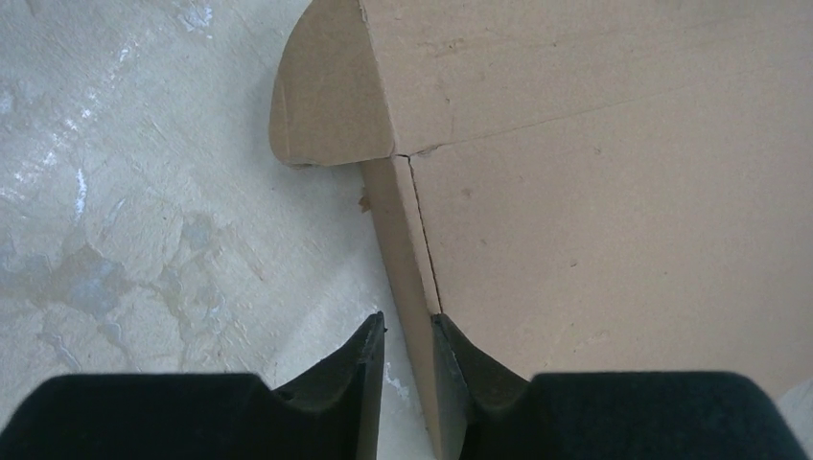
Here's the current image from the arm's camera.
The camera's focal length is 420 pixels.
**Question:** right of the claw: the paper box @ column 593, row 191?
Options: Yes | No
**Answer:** Yes

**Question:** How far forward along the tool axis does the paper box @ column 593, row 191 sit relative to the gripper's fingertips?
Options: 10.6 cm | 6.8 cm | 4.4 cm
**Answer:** 4.4 cm

